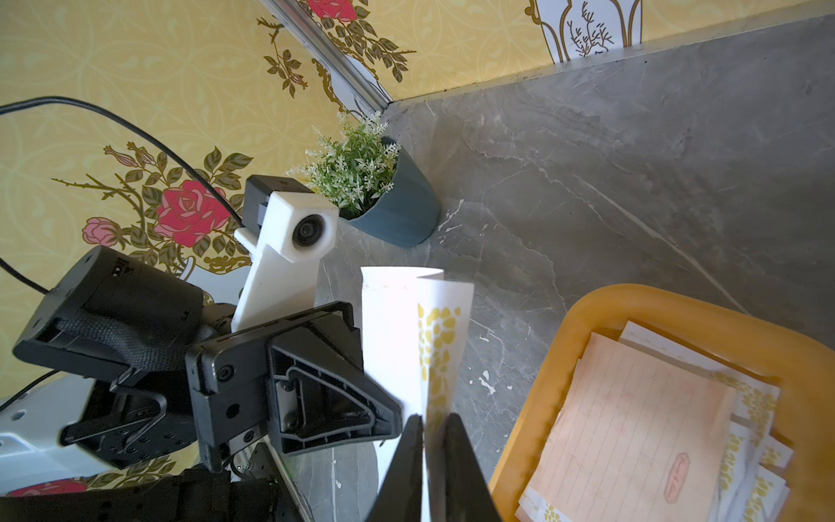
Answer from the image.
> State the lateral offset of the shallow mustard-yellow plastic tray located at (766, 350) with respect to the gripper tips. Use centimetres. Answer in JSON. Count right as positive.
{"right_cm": 22.3}
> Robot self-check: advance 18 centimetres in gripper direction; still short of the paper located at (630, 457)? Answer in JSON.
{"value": false}
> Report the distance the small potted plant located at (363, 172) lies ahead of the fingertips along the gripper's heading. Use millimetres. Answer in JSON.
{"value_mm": 316}
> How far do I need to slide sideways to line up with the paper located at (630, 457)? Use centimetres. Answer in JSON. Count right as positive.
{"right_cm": 14.9}
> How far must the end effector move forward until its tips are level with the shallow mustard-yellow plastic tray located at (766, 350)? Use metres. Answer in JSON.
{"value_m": 0.088}
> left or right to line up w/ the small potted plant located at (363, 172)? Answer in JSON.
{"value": "left"}
